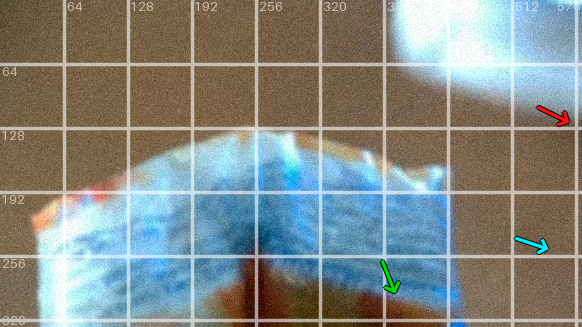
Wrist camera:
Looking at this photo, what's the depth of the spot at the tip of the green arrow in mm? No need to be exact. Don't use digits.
seventy-one millimetres
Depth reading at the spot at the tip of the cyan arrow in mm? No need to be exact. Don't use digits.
two hundred forty-four millimetres
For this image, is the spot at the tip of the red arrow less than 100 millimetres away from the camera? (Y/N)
N
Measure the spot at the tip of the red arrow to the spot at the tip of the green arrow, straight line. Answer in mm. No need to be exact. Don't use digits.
two hundred ten millimetres
